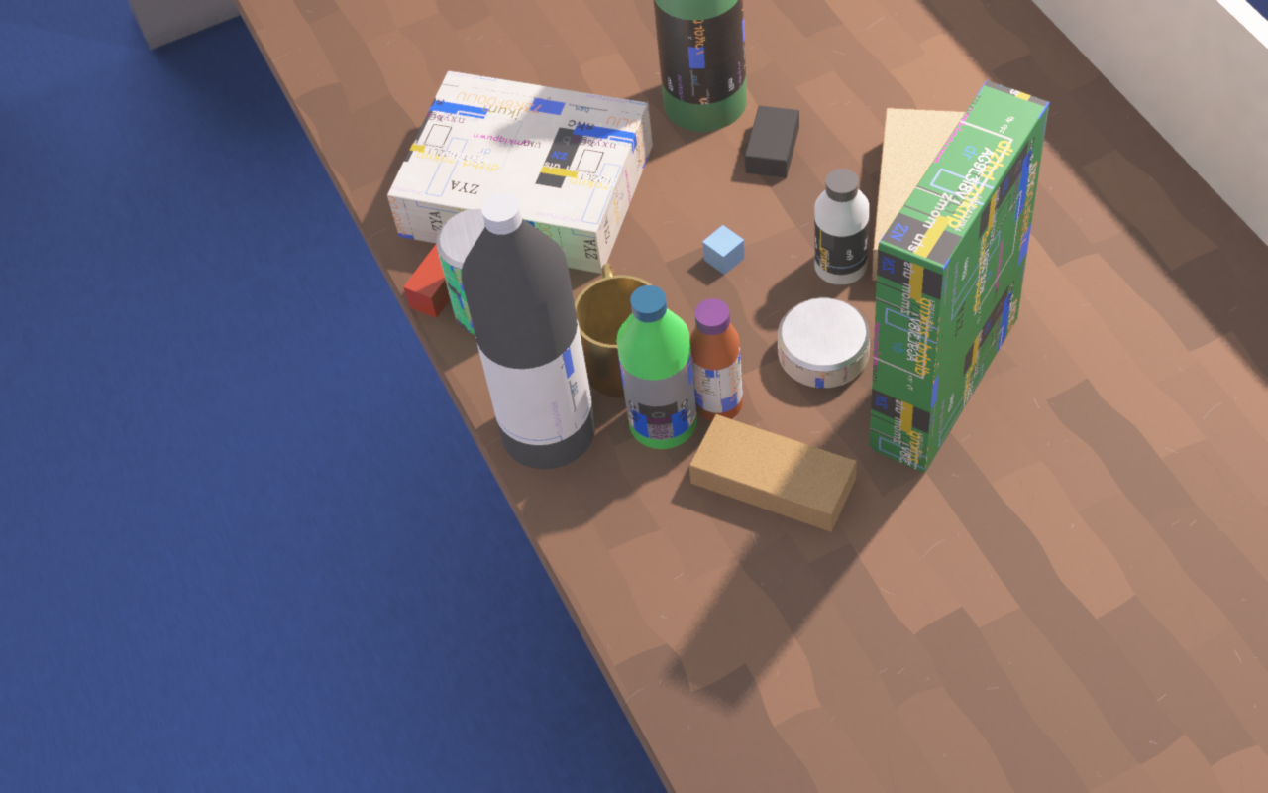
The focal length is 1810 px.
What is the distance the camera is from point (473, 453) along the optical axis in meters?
2.79

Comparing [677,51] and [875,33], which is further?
[875,33]

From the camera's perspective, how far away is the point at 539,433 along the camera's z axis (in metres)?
1.60

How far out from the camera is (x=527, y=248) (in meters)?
1.44

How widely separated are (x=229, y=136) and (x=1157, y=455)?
2083 mm

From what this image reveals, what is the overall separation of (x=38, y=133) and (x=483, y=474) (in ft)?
3.79

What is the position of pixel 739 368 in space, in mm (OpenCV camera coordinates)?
(94, -25, 1618)

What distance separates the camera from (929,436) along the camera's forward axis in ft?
5.14

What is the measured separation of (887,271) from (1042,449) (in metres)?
0.30

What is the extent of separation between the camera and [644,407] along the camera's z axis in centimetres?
160.1

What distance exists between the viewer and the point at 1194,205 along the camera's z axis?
1.76 m

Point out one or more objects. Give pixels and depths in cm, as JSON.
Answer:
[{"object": "box", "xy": [773, 472], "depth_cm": 158.9}]

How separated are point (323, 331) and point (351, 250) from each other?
0.569 feet

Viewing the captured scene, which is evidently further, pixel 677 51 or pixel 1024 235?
pixel 677 51

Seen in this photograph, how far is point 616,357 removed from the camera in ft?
5.36

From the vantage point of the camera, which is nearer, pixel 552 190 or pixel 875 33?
pixel 552 190

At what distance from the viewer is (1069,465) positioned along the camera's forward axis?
160.4cm

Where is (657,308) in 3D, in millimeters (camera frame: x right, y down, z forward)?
(20, -73, 1514)
